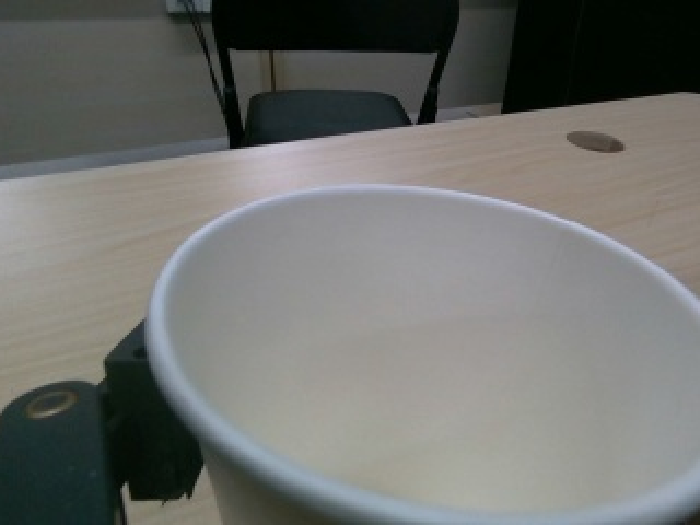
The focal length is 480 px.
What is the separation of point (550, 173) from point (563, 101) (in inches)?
47.77

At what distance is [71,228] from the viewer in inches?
10.72

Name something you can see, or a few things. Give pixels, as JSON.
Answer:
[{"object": "smooth matt white paper cup", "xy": [451, 362]}]

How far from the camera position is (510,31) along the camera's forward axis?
5.211ft

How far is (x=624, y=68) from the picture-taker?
4.129 feet

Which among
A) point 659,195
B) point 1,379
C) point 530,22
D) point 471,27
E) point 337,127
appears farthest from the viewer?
point 471,27

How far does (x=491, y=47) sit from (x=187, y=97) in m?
1.02

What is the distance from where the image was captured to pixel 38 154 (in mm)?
1212

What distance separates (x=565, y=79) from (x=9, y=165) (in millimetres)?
1511

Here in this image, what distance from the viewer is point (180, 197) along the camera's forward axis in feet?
1.00

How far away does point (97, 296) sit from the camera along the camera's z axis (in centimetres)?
22.7

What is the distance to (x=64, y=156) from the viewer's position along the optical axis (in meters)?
1.24

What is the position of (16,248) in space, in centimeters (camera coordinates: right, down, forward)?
(-17.8, -0.8, 25.7)

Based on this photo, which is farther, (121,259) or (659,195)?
(659,195)

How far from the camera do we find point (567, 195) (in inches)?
12.66

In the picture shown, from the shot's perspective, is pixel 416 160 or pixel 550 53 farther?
pixel 550 53

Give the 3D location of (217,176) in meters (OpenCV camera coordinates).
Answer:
(-0.091, -0.060, 0.331)

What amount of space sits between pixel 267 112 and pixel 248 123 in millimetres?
75
